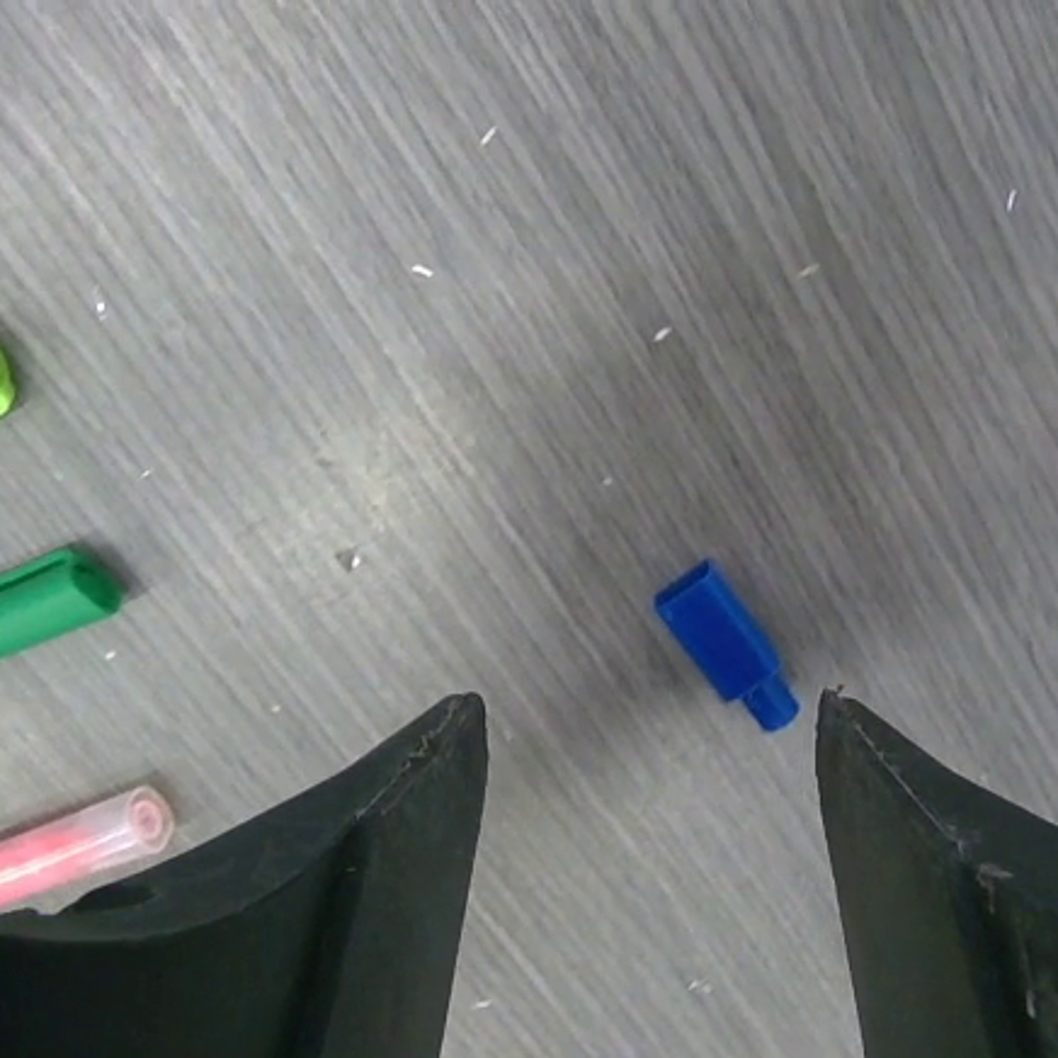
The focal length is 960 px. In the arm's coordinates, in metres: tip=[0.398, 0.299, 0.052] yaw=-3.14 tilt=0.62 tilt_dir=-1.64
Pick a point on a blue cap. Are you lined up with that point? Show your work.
Blue cap: pixel (700, 605)
Where the gripper would land if lowered vertically: (637, 640)
Gap right in the image ~ 0.011 m
Gap up in the image ~ 0.009 m
Image right, in the arm's axes = (cos(yaw), sin(yaw)) = (cos(-3.14), sin(-3.14)) = (-1.000, -0.002)
Image up, in the arm's axes = (-sin(yaw), cos(yaw)) = (0.002, -1.000)
Move = gap right * image right + gap up * image up = 0.011 * (-1.000, -0.002) + 0.009 * (0.002, -1.000) = (-0.011, -0.009) m
New position = tip + move = (0.398, 0.299) + (-0.011, -0.009) = (0.387, 0.290) m
Distance to move = sqrt((-0.011)**2 + (-0.009)**2) = 0.014 m
Lined up (within 0.02 m)? 0.014 < 0.02, so yes
